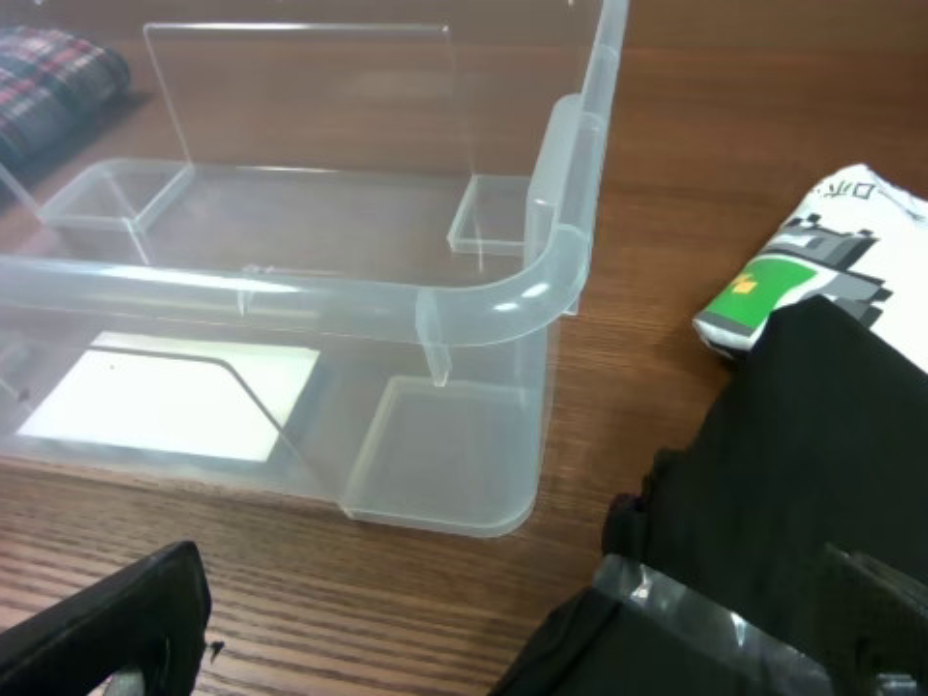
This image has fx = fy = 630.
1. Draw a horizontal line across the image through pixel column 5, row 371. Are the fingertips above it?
no
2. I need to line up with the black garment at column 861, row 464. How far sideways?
right: 99 mm
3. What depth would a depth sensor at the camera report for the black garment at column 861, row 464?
184 mm
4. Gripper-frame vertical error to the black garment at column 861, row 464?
down: 37 mm
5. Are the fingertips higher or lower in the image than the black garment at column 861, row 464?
lower
